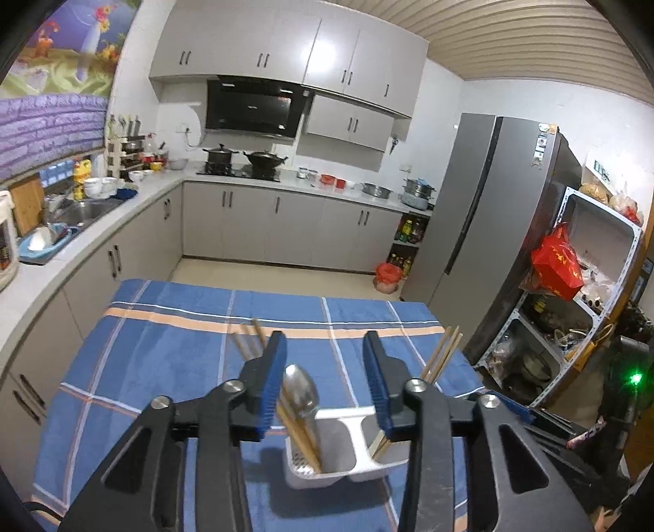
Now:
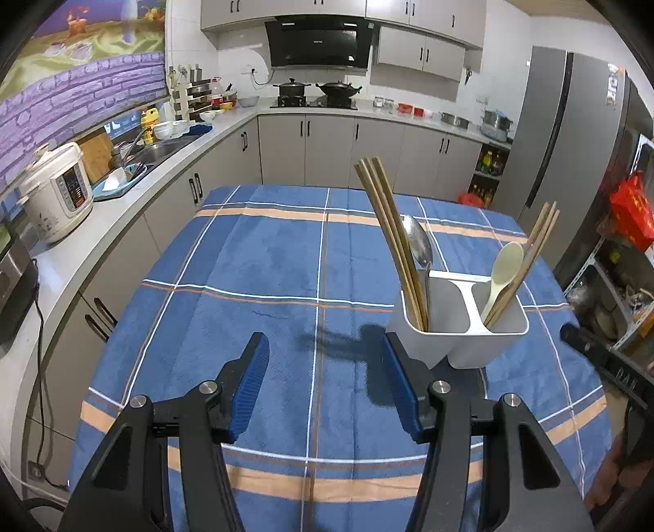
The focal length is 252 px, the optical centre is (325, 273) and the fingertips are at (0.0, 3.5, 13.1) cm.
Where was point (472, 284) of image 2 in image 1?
[362, 418]
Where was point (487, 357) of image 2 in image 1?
[383, 473]
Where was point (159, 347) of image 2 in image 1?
[84, 458]
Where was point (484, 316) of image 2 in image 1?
[374, 447]
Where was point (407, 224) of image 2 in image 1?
[290, 374]
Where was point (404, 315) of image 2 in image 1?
[288, 463]
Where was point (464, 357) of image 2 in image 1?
[360, 478]
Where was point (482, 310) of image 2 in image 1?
[372, 442]
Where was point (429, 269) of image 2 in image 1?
[315, 410]
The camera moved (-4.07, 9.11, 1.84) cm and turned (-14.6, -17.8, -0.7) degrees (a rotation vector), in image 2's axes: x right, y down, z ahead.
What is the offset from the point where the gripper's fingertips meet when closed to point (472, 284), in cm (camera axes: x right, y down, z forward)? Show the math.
Match in image 1: (362, 418)
Lens distortion: too large to triangulate
Depth by eye: about 24.6 cm
Right of the camera: about 16.3 cm
Down from the camera: about 1.2 cm
Offset = (right, down, depth) - fingertips = (16.3, 1.2, 24.6) - (0.0, 3.5, 13.1) = (16.3, -2.3, 11.5) cm
Between the fingers? no
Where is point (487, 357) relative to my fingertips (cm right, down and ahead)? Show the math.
Match in image 1: (383, 473)
Lens distortion: too large to triangulate
Depth by eye: about 23.8 cm
Right of the camera: about 18.9 cm
Down from the camera: about 9.8 cm
Offset = (right, down, depth) - fingertips = (18.9, 9.8, 23.8) - (0.0, 3.5, 13.1) = (18.9, 6.3, 10.7) cm
Between the fingers? no
